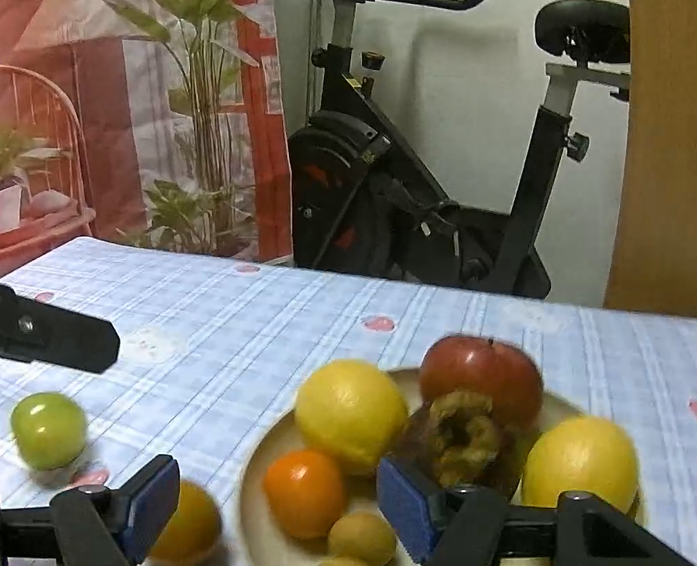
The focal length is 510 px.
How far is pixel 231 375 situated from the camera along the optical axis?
368 mm

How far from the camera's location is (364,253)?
1.392 metres

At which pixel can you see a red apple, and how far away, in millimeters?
(479, 373), 248 millimeters

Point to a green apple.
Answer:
(49,428)

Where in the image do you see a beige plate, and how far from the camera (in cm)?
(258, 504), 22.6 cm

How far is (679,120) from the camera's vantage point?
440 mm

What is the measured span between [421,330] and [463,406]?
0.218 meters

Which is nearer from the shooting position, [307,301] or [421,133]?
[307,301]

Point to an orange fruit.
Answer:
(186, 525)

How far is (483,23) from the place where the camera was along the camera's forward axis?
123.8cm

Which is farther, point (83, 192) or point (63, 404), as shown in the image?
point (83, 192)

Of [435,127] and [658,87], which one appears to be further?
[435,127]

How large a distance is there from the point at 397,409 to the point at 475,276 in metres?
0.944

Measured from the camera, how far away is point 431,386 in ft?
0.859

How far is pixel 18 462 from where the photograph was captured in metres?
0.266

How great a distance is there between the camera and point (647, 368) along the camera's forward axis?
1.168 feet

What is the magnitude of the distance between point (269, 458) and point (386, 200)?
42.36 inches

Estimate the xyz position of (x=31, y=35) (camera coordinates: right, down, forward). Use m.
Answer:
(-0.585, -0.508, 0.791)

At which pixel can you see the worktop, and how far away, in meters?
(244, 325), 0.435 meters

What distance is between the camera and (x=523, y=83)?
4.073 feet

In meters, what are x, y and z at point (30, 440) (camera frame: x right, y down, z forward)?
(-0.176, 0.084, 0.240)

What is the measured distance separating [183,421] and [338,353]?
128 mm
